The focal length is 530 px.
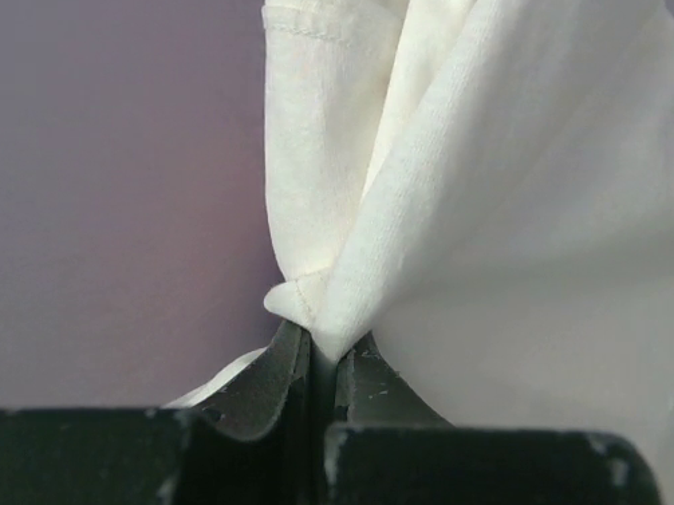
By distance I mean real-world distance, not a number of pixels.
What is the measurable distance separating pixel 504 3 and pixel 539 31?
0.016 metres

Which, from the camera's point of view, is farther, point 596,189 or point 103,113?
point 103,113

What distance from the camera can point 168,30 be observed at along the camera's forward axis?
0.330 m

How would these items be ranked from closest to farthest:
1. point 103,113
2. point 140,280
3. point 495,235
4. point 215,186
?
point 495,235 < point 103,113 < point 140,280 < point 215,186

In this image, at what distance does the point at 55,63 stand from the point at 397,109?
23.6 centimetres

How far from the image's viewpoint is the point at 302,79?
0.126 meters

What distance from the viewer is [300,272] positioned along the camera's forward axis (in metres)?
0.132

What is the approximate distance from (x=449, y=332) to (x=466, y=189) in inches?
1.77

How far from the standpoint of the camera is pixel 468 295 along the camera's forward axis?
151 millimetres

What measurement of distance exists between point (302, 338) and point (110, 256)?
239 mm

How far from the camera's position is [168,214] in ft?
1.137

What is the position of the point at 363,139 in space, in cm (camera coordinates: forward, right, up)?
(13.0, 0.7, 2.8)

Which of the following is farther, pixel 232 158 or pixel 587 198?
pixel 232 158

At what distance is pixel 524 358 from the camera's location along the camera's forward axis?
6.57 inches

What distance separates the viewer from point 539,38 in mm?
129

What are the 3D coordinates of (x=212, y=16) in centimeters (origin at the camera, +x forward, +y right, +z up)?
(35.4, -8.3, 15.8)

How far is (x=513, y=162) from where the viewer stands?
0.467ft

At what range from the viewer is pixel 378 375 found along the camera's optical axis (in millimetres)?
95

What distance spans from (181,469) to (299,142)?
0.335 feet

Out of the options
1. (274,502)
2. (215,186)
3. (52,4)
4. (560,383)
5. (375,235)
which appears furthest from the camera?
(215,186)

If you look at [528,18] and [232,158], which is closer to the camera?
[528,18]

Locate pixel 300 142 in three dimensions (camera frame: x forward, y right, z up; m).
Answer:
(0.128, -0.009, 0.027)

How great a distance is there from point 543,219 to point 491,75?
0.179 feet
